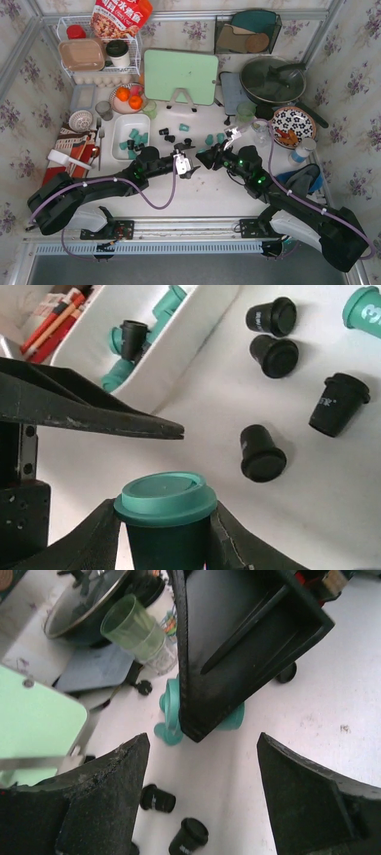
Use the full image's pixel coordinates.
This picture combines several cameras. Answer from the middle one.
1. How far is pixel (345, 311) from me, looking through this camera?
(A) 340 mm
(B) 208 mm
(A) 340 mm
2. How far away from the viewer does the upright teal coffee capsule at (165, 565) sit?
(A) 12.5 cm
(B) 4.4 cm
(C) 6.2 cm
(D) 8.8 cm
(A) 12.5 cm
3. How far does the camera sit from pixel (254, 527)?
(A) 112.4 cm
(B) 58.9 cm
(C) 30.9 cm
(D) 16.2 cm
(C) 30.9 cm
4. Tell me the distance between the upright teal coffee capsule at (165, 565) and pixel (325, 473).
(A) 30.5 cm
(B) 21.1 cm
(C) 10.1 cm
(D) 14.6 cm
(B) 21.1 cm
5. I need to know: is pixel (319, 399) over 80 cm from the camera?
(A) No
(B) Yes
(A) No
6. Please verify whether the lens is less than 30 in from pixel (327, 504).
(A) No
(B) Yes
(B) Yes
